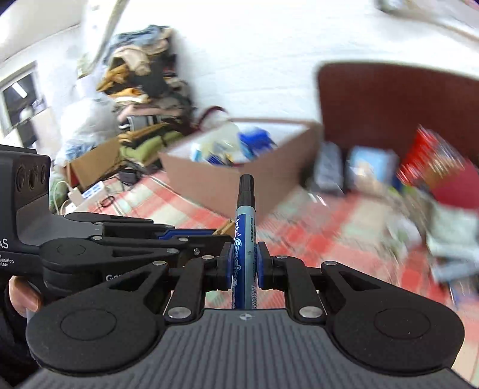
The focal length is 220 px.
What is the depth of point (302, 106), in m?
0.481
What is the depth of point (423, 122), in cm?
28.6
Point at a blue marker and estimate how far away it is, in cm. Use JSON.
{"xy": [245, 239], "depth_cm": 12.6}
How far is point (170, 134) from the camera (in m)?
0.673
